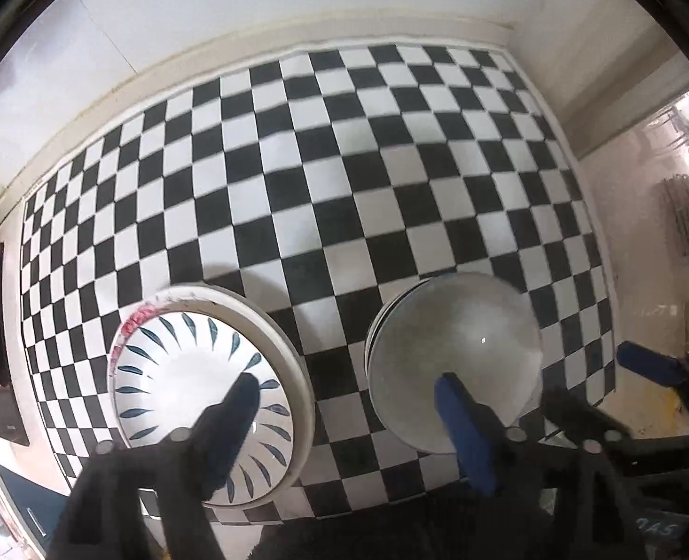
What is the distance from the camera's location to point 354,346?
253mm

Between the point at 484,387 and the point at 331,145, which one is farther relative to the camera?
the point at 331,145

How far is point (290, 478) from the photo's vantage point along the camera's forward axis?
0.645ft

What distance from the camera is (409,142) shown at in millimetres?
279

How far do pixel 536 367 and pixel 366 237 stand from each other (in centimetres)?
18.2

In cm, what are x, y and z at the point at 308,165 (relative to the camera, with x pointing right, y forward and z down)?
(-3.6, 27.2, -11.6)

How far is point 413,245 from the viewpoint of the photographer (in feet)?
0.872

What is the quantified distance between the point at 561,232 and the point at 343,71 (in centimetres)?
33.2

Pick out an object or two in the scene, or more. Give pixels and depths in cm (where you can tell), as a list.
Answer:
- plain white bowl [457,354]
- black-and-white checkered tablecloth [344,190]: 27.0 cm

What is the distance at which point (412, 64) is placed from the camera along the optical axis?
0.295m

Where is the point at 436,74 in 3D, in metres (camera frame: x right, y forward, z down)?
(0.119, 0.295, -0.275)

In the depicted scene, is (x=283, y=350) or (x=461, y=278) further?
(x=283, y=350)

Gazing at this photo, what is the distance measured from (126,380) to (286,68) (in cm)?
39.6

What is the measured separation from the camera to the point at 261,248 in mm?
261

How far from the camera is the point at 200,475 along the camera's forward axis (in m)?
0.061

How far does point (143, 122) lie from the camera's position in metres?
0.276

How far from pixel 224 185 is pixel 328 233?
0.122 m

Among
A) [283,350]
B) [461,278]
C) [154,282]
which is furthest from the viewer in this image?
[154,282]
